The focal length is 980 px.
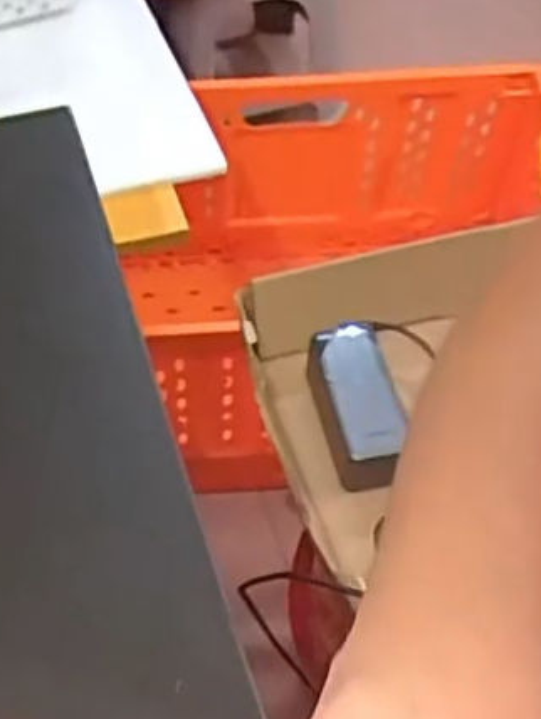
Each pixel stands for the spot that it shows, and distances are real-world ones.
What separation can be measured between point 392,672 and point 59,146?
0.29 metres

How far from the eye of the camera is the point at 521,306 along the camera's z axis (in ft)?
0.89

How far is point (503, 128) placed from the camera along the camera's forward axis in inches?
52.31

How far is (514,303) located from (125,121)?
0.63 m

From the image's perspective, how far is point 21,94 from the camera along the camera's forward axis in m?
0.83

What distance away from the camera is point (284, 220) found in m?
1.42

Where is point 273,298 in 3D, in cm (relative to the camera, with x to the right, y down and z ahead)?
(0.1, -4.9, 83.7)

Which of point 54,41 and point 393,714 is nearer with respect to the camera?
point 393,714

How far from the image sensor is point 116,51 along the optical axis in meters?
0.83

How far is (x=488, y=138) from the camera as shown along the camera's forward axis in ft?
4.37

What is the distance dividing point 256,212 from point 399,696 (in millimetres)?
1246

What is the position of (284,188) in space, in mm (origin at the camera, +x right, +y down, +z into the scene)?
(16, -229, 1378)

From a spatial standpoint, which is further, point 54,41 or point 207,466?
point 207,466

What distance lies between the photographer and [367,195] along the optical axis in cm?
140.0

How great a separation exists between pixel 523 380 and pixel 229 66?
1637 millimetres

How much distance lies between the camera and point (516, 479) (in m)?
0.23

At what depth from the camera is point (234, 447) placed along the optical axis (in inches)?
44.41

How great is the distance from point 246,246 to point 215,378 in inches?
17.10

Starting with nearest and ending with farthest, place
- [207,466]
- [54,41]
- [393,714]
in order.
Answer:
1. [393,714]
2. [54,41]
3. [207,466]

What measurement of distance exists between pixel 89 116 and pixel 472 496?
0.69 m

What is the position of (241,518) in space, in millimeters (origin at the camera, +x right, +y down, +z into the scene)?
(-36, 194, 1169)

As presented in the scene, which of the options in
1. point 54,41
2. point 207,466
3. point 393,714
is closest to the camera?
point 393,714
